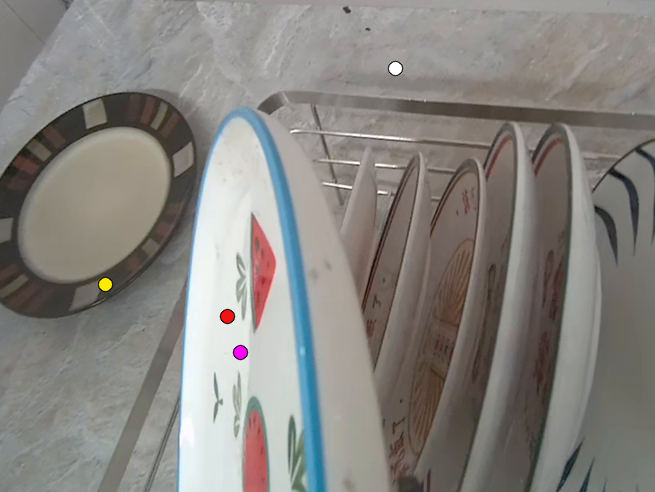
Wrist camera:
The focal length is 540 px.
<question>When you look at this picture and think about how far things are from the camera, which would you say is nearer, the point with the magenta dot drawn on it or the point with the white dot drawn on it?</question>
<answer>The point with the magenta dot drawn on it</answer>
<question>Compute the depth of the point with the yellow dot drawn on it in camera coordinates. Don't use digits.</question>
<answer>Four hundred seventy-three millimetres</answer>
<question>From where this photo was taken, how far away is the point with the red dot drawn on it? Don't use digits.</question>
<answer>Two hundred two millimetres</answer>
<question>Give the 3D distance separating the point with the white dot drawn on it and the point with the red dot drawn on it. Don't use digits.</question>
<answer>Three hundred sixty-six millimetres</answer>
